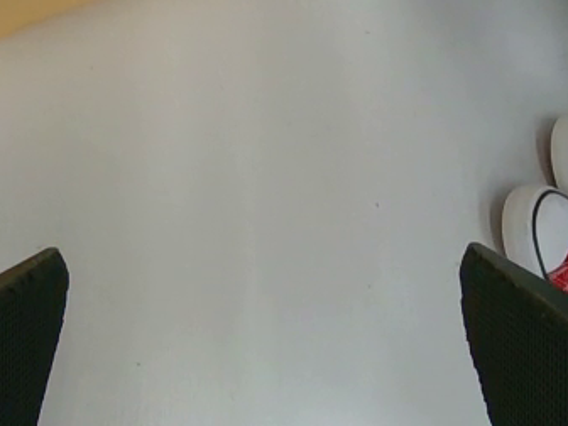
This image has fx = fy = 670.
proximity winner pixel [428, 70] vs pixel [103, 107]:
pixel [103, 107]
viewer distance to pixel [21, 102]:
38 centimeters
camera depth of pixel [328, 125]:
48 centimeters
pixel [112, 60] camera distance:
41 centimeters
measured distance pixel [103, 107] to pixel [21, 102]:
5 centimeters
sensor-to-pixel [141, 78] distance:
42 centimeters
depth reading for pixel [81, 376]:
37 centimeters
